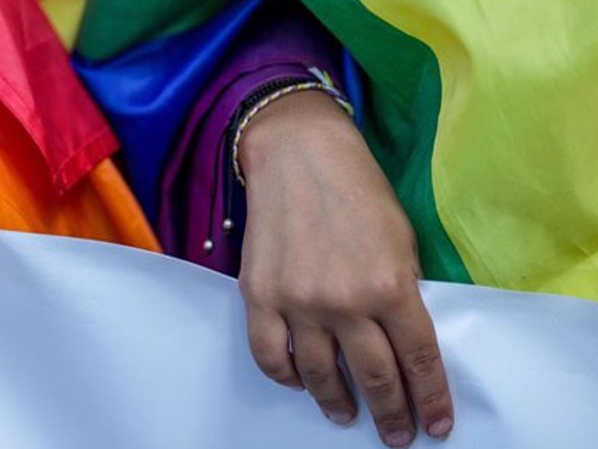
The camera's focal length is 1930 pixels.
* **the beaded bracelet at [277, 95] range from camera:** 82.1 cm
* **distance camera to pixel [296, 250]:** 74.5 cm
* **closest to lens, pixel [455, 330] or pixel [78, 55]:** pixel [455, 330]
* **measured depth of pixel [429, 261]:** 76.4 cm
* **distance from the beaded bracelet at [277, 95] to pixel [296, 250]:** 9.8 cm
